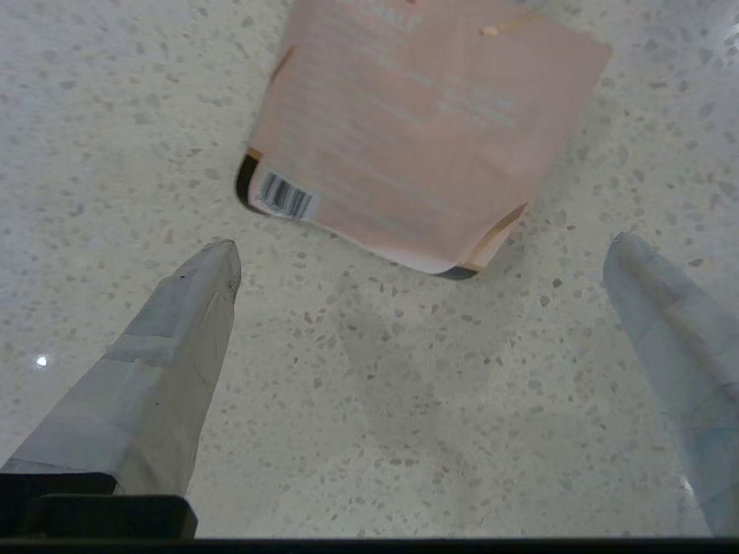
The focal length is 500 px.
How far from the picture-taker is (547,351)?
18.5cm

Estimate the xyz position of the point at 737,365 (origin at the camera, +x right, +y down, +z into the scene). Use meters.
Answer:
(0.065, 0.016, 0.086)

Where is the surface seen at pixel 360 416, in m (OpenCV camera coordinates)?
(-0.004, 0.057, 0.202)

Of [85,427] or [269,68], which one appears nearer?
[85,427]

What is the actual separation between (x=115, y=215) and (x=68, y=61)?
56 mm

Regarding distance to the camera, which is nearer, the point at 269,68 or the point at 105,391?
the point at 105,391

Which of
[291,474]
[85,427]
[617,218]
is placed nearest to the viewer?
[85,427]

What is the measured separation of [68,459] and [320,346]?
0.124 m

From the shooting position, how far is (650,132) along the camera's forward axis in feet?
0.517

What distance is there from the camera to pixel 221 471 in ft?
0.721

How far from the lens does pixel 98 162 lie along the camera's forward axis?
7.41 inches

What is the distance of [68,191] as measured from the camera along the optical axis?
0.634 ft

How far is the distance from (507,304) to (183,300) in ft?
0.382

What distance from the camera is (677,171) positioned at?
0.159 metres

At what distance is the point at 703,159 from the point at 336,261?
0.126 metres

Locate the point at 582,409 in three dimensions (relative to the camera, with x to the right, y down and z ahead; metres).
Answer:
(0.081, 0.051, 0.189)

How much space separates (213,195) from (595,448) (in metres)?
0.175

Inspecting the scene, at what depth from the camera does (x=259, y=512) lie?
224 millimetres

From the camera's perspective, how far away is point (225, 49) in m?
0.171

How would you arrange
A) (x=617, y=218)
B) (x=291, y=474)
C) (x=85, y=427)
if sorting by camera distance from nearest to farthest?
(x=85, y=427) → (x=617, y=218) → (x=291, y=474)

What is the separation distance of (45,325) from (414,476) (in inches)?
6.60

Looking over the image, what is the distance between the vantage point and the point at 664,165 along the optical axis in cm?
16.0

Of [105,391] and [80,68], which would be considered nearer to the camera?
[105,391]
